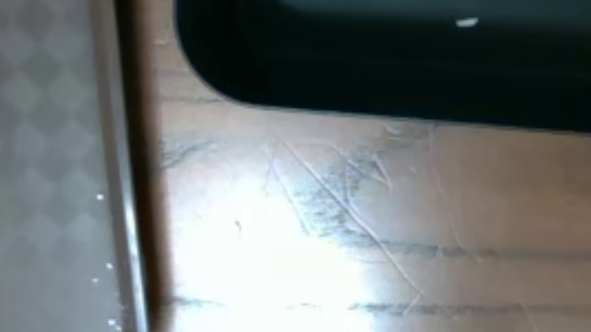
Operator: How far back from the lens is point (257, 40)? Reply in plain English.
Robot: Somewhere near 236 millimeters.
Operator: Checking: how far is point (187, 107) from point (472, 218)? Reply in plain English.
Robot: Somewhere around 106 millimeters.
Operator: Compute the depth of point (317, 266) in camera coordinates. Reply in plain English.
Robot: It's about 262 millimeters away.
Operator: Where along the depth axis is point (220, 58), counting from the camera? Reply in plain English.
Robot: Maybe 225 millimeters.
